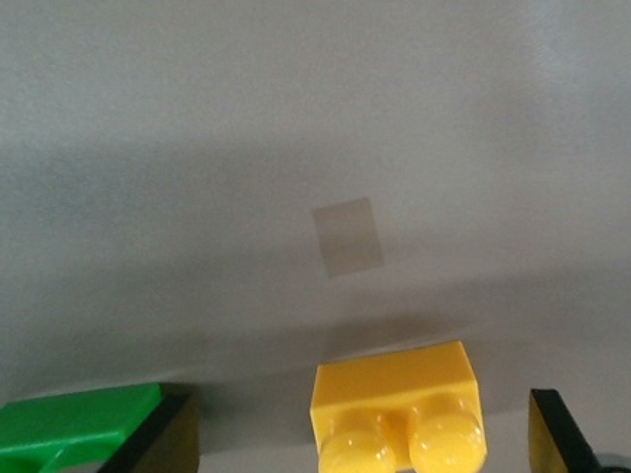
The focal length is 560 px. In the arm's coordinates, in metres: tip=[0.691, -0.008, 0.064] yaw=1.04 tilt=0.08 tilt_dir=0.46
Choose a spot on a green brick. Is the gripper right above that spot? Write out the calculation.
Green brick: pixel (36, 452)
Where the gripper would land: (364, 310)
Offset right in the picture ~ -0.120 m
Offset up in the picture ~ -0.035 m
Picture right, in the arm's axes = (cos(yaw), sin(yaw)) = (cos(1.04), sin(1.04)) = (0.506, 0.862)
Picture up, in the arm's axes = (-sin(yaw), cos(yaw)) = (-0.862, 0.506)
Move = offset right * picture right + offset up * picture up = -0.120 * (0.506, 0.862) + (-0.035) * (-0.862, 0.506) = (-0.031, -0.121) m
Target = tip + move = (0.691, -0.008) + (-0.031, -0.121) = (0.660, -0.129) m
Length of the move = sqrt((-0.031)**2 + (-0.121)**2) = 0.125 m
Lined up (within 0.02 m)? 0.125 >= 0.02, so no
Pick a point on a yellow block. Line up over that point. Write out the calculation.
Yellow block: pixel (397, 418)
Where the gripper would land: (364, 310)
Offset right in the picture ~ 0.012 m
Offset up in the picture ~ -0.030 m
Picture right, in the arm's axes = (cos(yaw), sin(yaw)) = (cos(1.04), sin(1.04)) = (0.506, 0.862)
Picture up, in the arm's axes = (-sin(yaw), cos(yaw)) = (-0.862, 0.506)
Move = offset right * picture right + offset up * picture up = 0.012 * (0.506, 0.862) + (-0.030) * (-0.862, 0.506) = (0.032, -0.005) m
Target = tip + move = (0.691, -0.008) + (0.032, -0.005) = (0.723, -0.013) m
Length of the move = sqrt(0.032**2 + (-0.005)**2) = 0.032 m
Lined up to begin with (within 0.02 m)? 0.032 >= 0.02, so no
